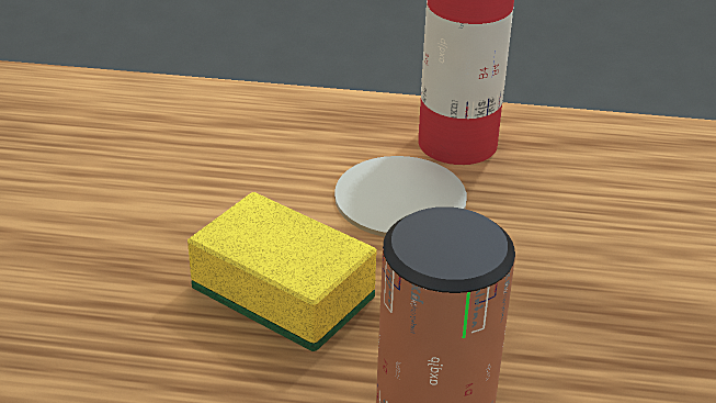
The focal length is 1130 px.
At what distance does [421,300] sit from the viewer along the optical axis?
1.786 ft

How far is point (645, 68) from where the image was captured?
220.4 centimetres

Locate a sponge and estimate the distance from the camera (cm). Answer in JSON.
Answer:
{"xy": [283, 269], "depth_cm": 66.8}

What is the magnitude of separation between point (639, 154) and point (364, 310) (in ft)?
0.89

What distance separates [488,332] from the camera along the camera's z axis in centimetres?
56.2

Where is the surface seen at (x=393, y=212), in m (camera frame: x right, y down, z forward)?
(0.024, 0.008, 0.775)

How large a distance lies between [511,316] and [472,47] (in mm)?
192

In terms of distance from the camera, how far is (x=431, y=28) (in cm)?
78.1

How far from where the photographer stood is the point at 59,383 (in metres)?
0.64

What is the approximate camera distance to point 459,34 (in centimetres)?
76.6

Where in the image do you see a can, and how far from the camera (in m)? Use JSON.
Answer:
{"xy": [442, 326], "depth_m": 0.550}

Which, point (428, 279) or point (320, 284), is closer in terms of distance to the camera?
point (428, 279)

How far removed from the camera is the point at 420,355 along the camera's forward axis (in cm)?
56.5

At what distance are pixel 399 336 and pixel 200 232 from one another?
0.18 metres

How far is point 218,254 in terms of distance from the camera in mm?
679

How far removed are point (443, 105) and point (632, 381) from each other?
0.814ft

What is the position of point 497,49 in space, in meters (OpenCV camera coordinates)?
(0.096, -0.104, 0.780)

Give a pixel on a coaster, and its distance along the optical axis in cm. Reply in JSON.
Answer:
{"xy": [395, 191], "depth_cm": 79.4}
